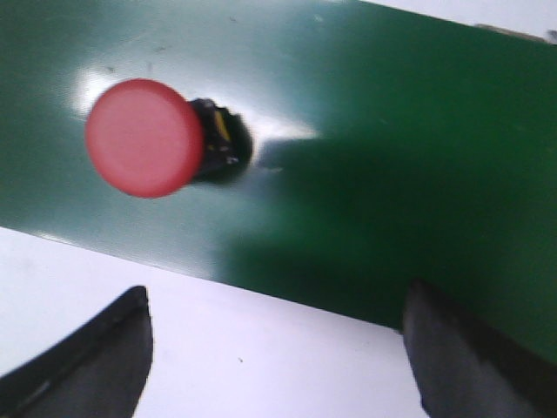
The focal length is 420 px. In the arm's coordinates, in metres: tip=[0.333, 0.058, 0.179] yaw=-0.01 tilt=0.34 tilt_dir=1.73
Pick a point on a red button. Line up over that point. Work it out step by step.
Red button: at (144, 132)
Going straight down, the gripper lands at: (293, 259)
Gap right in the picture ≈ -0.041 m
Gap up in the picture ≈ 0.054 m
Picture right, in the arm's axes = (cos(yaw), sin(yaw)) = (cos(-0.01), sin(-0.01)) = (1.000, -0.010)
Picture up, in the arm's axes = (-sin(yaw), cos(yaw)) = (0.010, 1.000)
Move = gap right × picture right + gap up × picture up = -0.041 × (1.000, -0.010) + 0.054 × (0.010, 1.000) = (-0.040, 0.054) m
Goal = tip + move = (0.333, 0.058) + (-0.040, 0.054) = (0.293, 0.112) m
Length of the move = √((-0.040)² + 0.054²) = 0.067 m
Lined up before the move (within 0.02 m)? 0.067 ≥ 0.02, so no
